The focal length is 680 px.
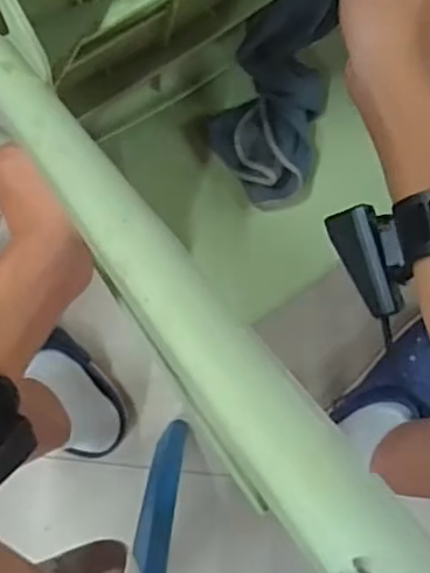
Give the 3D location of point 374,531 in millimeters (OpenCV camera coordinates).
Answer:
(35, 53, 154)

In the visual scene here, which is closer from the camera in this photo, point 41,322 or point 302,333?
point 41,322

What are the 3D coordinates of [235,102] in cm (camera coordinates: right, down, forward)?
(1.8, -16.2, 59.1)

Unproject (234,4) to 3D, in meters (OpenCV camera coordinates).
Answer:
(0.015, -0.215, 0.508)

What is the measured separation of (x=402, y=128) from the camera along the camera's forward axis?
1.269 ft

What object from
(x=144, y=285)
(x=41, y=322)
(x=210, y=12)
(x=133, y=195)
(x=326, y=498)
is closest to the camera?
(x=326, y=498)

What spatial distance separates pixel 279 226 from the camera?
1.859ft

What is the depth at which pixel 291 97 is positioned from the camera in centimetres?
56.2

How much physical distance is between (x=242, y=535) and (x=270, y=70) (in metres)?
0.590

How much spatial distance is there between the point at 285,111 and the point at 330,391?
0.465m

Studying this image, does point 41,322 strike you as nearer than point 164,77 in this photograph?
Yes

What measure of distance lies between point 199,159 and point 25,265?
22.9cm

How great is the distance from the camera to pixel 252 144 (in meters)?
0.557

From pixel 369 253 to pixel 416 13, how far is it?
141 mm

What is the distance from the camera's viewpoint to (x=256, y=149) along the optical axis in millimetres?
556

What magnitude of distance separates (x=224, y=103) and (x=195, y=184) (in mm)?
81

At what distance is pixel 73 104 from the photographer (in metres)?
0.483

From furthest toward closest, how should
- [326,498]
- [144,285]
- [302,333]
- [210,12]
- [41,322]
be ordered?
[302,333] → [210,12] → [41,322] → [144,285] → [326,498]

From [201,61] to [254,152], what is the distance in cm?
9.4

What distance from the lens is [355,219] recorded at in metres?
0.419

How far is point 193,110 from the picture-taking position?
1.885ft

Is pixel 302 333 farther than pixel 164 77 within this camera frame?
Yes

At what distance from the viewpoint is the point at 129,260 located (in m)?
0.228
